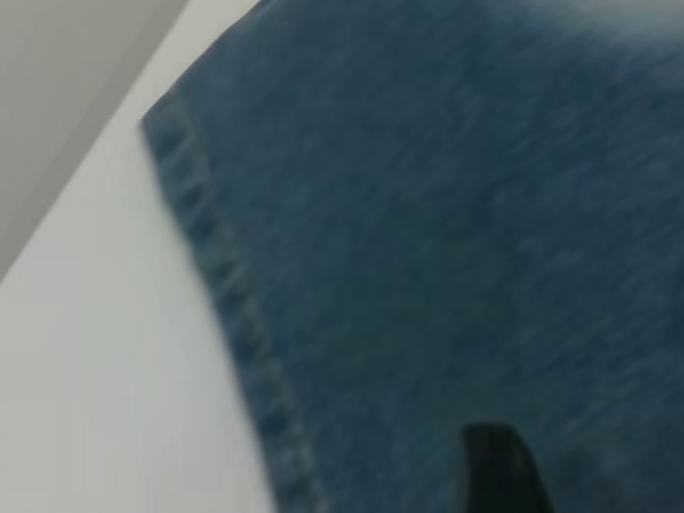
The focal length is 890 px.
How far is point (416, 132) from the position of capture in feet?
0.799

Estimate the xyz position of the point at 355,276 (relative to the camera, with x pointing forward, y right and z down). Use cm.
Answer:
(24.3, 0.4, 0.6)

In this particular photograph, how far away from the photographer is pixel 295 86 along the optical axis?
0.878ft

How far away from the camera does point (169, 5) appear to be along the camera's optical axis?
1.034 ft

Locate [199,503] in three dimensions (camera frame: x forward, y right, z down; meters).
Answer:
(0.254, -0.041, 0.072)

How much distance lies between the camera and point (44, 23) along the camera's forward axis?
33.7 centimetres

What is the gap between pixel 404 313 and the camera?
23.4 centimetres

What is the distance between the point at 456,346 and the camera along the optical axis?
225 mm

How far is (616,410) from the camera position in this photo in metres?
0.202

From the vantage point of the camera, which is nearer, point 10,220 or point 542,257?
point 542,257

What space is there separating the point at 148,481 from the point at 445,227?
117mm

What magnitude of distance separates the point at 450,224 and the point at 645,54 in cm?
6.1

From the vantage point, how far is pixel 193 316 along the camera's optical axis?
27.2 cm

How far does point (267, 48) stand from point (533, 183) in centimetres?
9.8

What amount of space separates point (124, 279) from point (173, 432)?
0.179ft

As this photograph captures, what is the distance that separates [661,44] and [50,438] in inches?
8.38

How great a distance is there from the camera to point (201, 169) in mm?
282

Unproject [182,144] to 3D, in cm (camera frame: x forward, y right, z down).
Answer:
(28.8, -5.2, -3.6)

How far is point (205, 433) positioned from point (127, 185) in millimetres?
91

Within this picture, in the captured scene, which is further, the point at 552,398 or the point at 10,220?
the point at 10,220
